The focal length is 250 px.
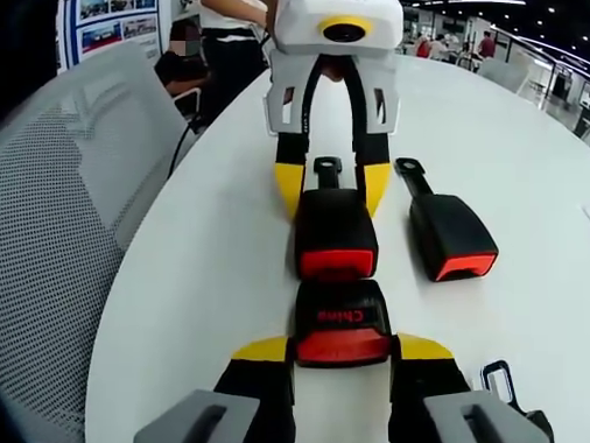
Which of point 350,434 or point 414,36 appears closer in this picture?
point 350,434

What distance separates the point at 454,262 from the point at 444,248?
0.039 feet

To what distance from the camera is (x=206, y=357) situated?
5.06 inches

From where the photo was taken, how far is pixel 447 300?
0.140 metres

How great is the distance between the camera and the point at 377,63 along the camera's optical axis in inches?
5.89

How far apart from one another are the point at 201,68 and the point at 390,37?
1717mm

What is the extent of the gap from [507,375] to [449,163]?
0.255 m

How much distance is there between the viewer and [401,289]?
0.152 meters

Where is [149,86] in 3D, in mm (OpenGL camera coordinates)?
(-202, 178, -252)

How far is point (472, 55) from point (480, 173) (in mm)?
4111

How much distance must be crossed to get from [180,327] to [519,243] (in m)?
0.301

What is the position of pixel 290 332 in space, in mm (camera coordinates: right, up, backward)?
(-4, -67, -138)

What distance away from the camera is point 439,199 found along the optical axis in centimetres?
17.2

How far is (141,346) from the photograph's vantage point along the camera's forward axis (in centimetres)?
13.2

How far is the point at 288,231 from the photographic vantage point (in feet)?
0.654

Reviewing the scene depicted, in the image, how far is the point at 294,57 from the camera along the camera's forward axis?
0.488 ft

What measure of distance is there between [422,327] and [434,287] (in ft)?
0.109

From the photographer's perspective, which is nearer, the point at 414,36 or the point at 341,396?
the point at 341,396

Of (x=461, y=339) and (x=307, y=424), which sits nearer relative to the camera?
(x=307, y=424)

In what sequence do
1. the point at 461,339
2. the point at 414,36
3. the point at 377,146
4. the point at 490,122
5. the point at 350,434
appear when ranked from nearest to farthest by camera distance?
1. the point at 350,434
2. the point at 461,339
3. the point at 377,146
4. the point at 490,122
5. the point at 414,36

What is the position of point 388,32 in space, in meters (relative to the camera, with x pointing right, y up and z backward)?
(0.050, 0.114, -0.107)

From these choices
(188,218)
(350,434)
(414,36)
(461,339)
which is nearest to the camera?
(350,434)

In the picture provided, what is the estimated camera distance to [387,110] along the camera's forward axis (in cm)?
16.3
